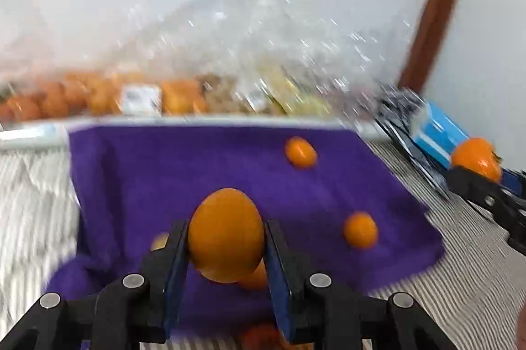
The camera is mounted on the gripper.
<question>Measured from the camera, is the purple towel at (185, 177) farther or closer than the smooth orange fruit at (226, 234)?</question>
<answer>Farther</answer>
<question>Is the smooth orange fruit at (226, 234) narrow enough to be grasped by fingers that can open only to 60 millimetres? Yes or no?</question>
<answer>Yes</answer>
